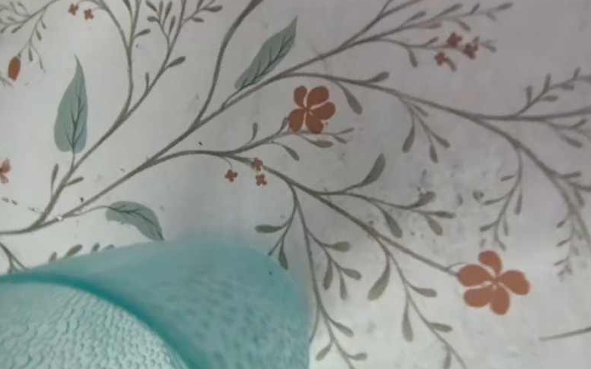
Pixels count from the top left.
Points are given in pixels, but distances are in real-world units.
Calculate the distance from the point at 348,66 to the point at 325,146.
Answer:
1.0 inches
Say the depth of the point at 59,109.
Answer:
7.3 inches
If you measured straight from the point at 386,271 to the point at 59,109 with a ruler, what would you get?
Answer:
5.2 inches
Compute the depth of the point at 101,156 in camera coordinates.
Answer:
7.3 inches
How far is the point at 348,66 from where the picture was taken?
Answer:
6.5 inches
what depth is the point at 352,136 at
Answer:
6.5 inches
